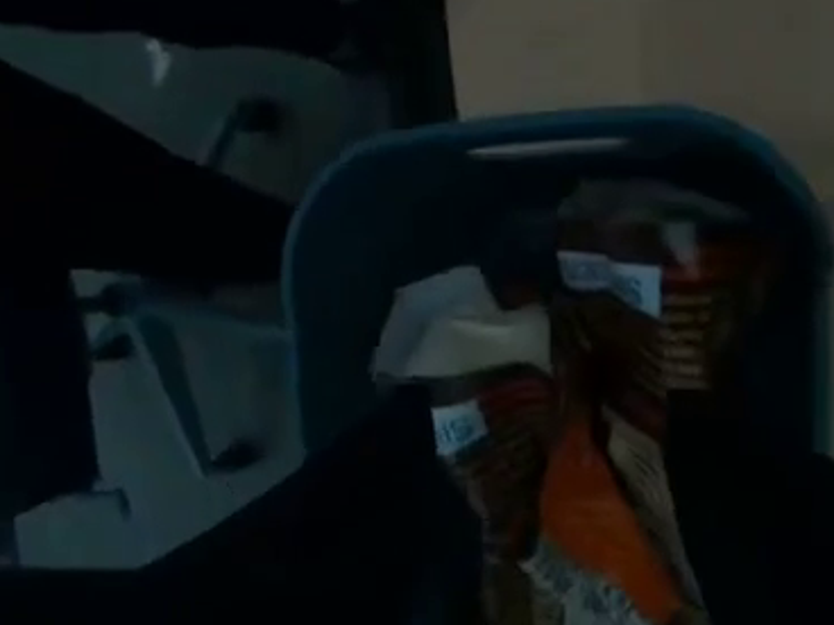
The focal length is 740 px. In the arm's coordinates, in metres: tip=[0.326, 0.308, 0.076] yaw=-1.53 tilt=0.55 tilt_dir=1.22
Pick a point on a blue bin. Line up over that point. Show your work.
Blue bin: at (406, 204)
Spot straight below the gripper: (621, 370)
Offset right in the image ≈ -0.047 m
Offset up in the image ≈ 0.028 m
Image right, in the arm's axes = (cos(yaw), sin(yaw)) = (cos(-1.53), sin(-1.53)) = (0.041, -0.999)
Image up, in the arm's axes = (-sin(yaw), cos(yaw)) = (0.999, 0.041)
Move = offset right × image right + offset up × image up = -0.047 × (0.041, -0.999) + 0.028 × (0.999, 0.041) = (0.026, 0.048) m
Target = tip + move = (0.326, 0.308) + (0.026, 0.048) = (0.352, 0.356) m
Distance to move = √(0.026² + 0.048²) = 0.055 m
Lined up to begin with (within 0.02 m)? 0.055 ≥ 0.02, so no
